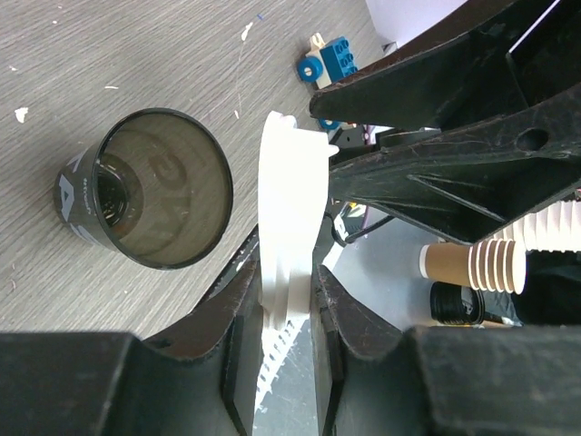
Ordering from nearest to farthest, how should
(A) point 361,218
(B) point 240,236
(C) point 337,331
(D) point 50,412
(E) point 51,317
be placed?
(D) point 50,412
(C) point 337,331
(E) point 51,317
(B) point 240,236
(A) point 361,218

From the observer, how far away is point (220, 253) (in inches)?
14.26

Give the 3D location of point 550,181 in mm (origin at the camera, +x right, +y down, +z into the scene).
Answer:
(99, -14, 148)

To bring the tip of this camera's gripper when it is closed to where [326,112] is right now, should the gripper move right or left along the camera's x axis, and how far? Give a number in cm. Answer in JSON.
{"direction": "right", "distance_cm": 2.0}

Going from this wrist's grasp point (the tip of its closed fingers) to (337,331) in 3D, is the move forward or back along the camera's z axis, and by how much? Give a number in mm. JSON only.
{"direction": "back", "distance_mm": 71}

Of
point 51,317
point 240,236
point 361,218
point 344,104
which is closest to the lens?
point 344,104

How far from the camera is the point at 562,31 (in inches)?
5.97

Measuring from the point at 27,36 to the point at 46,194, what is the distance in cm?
10.0

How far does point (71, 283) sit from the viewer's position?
262 millimetres

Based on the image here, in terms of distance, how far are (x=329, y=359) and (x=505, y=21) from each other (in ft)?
0.518

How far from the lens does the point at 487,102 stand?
0.596 feet

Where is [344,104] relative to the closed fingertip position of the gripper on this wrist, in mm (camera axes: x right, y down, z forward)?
(28, -73, 37)

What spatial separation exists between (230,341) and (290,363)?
0.384 meters

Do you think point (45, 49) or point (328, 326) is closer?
point (328, 326)

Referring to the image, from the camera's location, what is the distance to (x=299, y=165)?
13.0 centimetres

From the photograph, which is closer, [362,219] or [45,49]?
[45,49]

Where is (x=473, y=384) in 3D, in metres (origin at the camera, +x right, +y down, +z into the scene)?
(0.015, 0.013, 0.031)

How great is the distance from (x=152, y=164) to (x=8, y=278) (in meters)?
0.111

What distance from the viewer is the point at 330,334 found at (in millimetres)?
78

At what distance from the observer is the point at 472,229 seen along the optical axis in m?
0.182

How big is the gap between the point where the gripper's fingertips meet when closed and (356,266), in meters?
0.411

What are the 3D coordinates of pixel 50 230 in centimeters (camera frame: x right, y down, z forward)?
(-15.6, 0.8, 25.3)

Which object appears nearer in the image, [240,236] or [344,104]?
[344,104]

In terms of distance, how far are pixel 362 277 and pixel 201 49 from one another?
0.365 meters

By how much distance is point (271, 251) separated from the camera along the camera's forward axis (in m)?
0.124

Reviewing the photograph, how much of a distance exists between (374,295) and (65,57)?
0.484m

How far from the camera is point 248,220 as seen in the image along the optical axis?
39.2 cm
